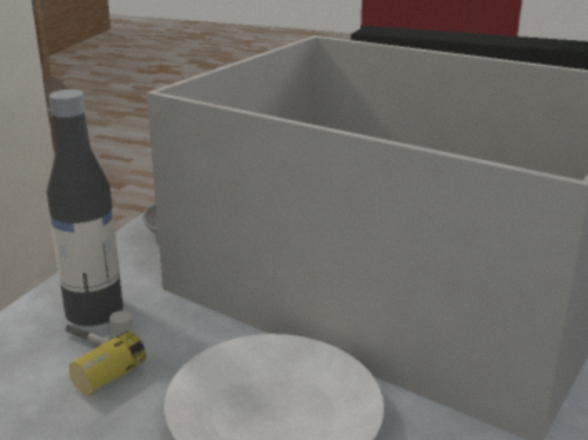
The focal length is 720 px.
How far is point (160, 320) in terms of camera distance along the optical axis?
0.725m

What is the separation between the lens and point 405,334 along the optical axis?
0.615 m

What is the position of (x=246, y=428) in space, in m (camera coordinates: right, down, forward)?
(-0.039, 0.167, 0.584)

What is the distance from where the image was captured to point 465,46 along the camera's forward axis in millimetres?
1985

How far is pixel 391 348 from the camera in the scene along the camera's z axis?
62.9 cm

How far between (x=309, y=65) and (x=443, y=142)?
0.629ft

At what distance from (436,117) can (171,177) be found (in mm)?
329

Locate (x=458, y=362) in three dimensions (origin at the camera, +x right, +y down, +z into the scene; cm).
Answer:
(13.2, 11.4, 59.5)

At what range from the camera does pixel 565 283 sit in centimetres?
51.9

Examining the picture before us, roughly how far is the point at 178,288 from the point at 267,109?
23.9 centimetres

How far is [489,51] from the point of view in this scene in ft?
6.455

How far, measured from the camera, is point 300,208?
0.628 metres

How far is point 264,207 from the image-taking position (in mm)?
651

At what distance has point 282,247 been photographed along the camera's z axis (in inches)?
25.85

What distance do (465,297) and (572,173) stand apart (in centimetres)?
29.4

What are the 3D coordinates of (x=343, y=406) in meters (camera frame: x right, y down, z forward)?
(0.040, 0.153, 0.606)
